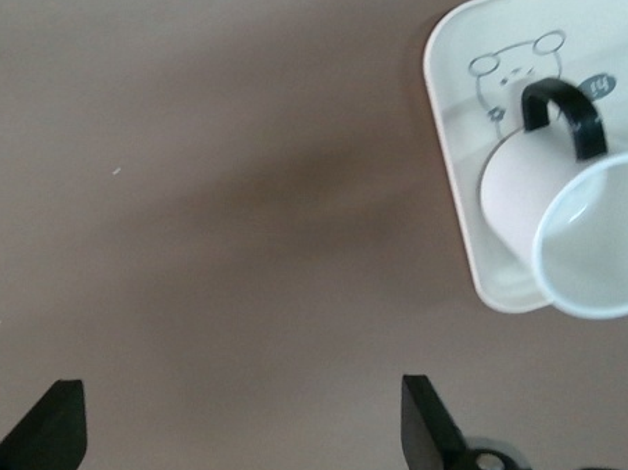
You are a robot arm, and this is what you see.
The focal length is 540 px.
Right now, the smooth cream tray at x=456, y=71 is 9.4 inches from the gripper tips.
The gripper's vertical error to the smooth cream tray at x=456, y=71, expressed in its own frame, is 4.6 inches up.
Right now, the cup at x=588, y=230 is 11.5 inches from the gripper tips.
